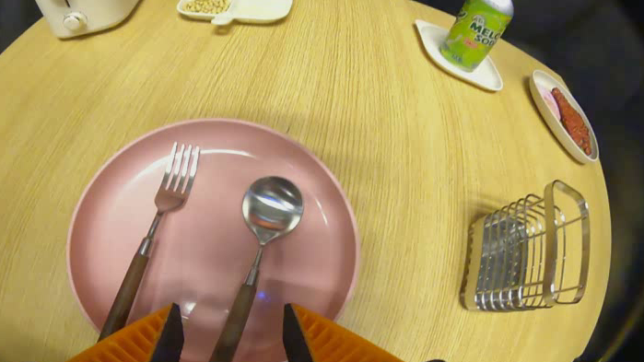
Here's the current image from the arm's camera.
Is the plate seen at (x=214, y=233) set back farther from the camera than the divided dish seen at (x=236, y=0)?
No.

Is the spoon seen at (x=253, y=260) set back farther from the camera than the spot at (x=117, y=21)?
No.

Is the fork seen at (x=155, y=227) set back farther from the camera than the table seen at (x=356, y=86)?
No.

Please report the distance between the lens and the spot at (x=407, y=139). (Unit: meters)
0.302 m.

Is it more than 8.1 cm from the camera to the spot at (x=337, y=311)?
Yes.

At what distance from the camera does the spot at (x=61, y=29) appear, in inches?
9.8 in.

